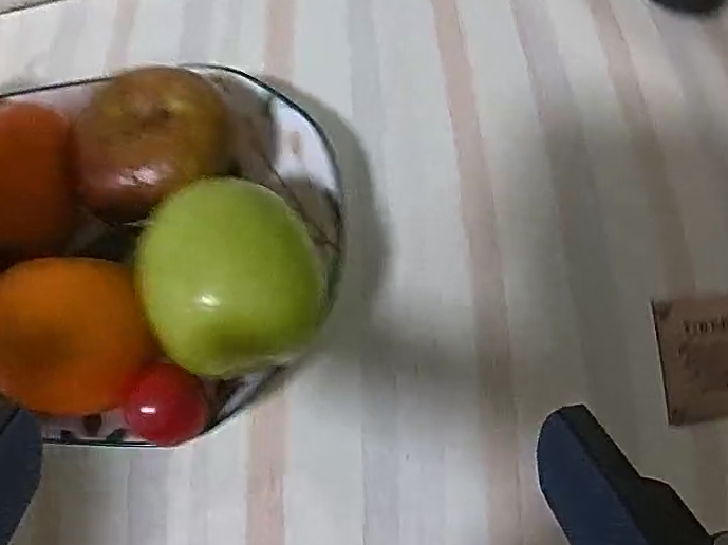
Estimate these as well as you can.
How much jaw opening does the small red tomato at [165, 406] require? (in centimeters) Tell me briefly.

I'd say 2.5 cm.

Give the depth of the small red tomato at [165, 406] relative to the camera. (in centimeters) Tell me briefly.

About 18.8 cm.

